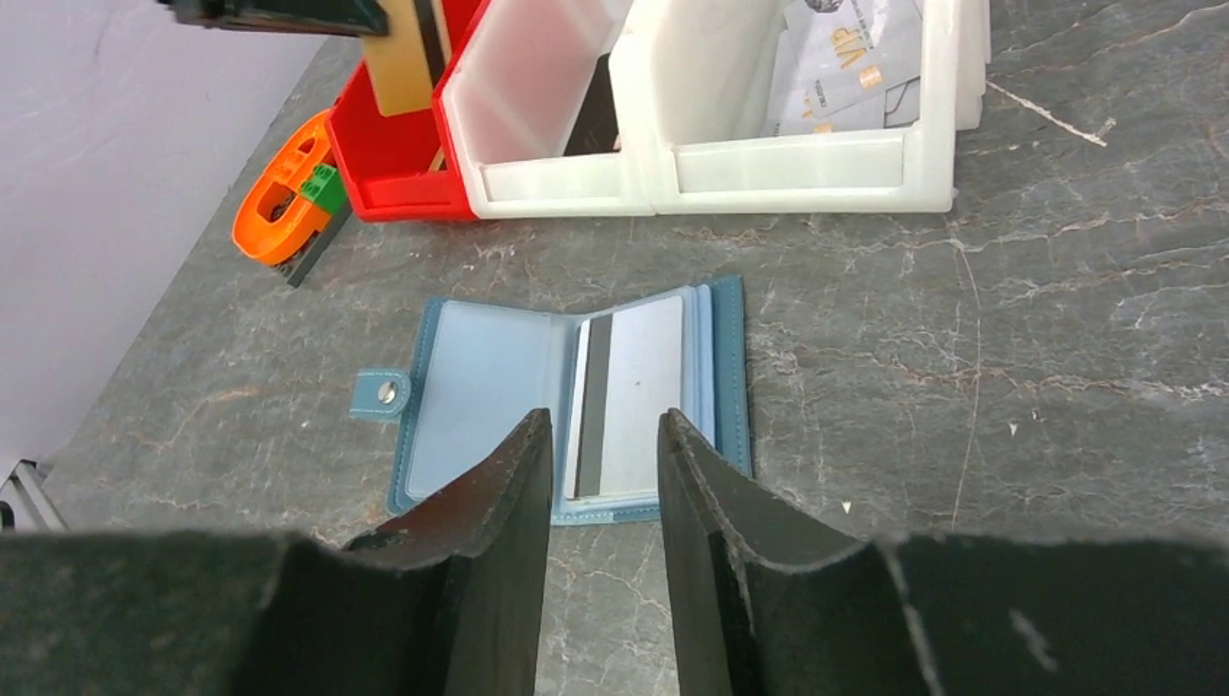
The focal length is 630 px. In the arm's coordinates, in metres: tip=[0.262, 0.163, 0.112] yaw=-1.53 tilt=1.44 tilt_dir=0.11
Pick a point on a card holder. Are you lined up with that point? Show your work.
Card holder: pixel (493, 370)
Going straight down, the gripper lands at: (750, 524)
Error right in the picture ≈ -0.101 m
Error up in the picture ≈ 0.075 m
Picture right, in the arm's axes = (cos(yaw), sin(yaw)) = (cos(-1.53), sin(-1.53)) = (0.041, -0.999)
Picture up, in the arm's axes = (-sin(yaw), cos(yaw)) = (0.999, 0.041)
Move = error right × picture right + error up × picture up = -0.101 × (0.041, -0.999) + 0.075 × (0.999, 0.041) = (0.071, 0.104) m
Goal = tip + move = (0.262, 0.163) + (0.071, 0.104) = (0.333, 0.267) m
Distance to move = √(0.071² + 0.104²) = 0.126 m
Lined up (within 0.02 m)? 0.126 ≥ 0.02, so no
